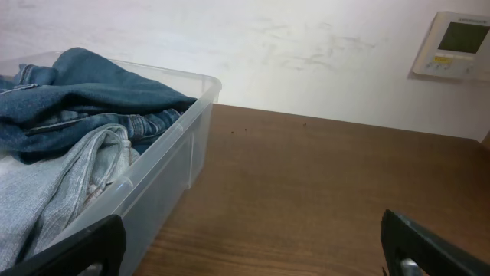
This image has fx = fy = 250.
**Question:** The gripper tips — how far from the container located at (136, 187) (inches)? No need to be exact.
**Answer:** Distance is 4 inches.

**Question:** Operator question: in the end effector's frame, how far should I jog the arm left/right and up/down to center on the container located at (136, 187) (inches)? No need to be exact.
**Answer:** It's 3 inches to the left and 1 inch down.

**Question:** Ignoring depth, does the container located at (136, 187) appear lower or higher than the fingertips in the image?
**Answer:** In the image, the container located at (136, 187) appears higher than the fingertips.

